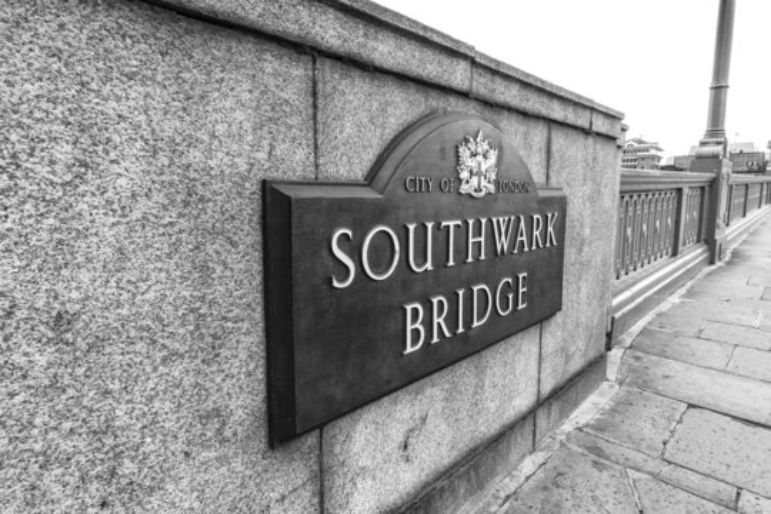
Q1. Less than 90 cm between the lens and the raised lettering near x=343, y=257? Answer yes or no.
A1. no

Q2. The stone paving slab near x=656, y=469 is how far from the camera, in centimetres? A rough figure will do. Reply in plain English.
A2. From the lens, the stone paving slab near x=656, y=469 is about 222 cm away.

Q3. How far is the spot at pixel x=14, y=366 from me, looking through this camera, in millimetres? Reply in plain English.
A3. Measured from the camera, the spot at pixel x=14, y=366 is 1056 mm away.

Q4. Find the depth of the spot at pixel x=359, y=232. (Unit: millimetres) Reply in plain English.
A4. The spot at pixel x=359, y=232 sits 1471 mm from the camera.

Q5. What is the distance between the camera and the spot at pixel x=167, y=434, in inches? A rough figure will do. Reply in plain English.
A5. In camera coordinates, the spot at pixel x=167, y=434 has a depth of 49 in.

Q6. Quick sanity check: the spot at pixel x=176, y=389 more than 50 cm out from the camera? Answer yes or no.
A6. yes

